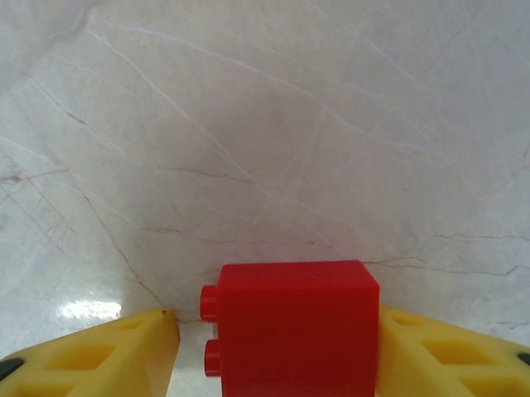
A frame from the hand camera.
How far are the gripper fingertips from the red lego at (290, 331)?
The gap is 0.021 metres.

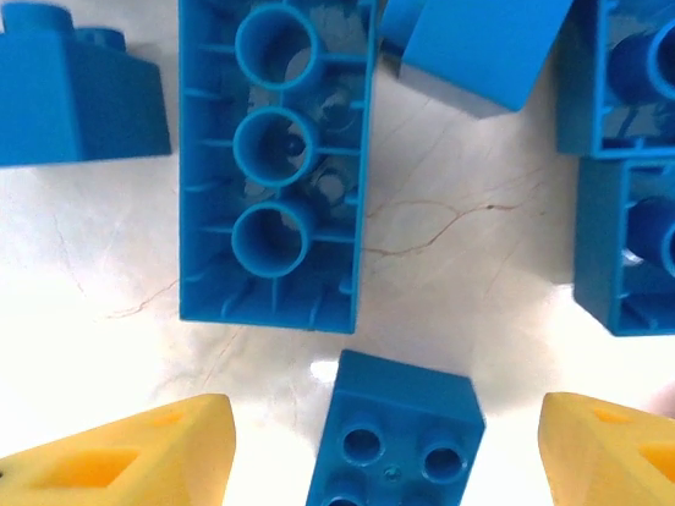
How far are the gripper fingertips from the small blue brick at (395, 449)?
The gap is 0.008 metres.

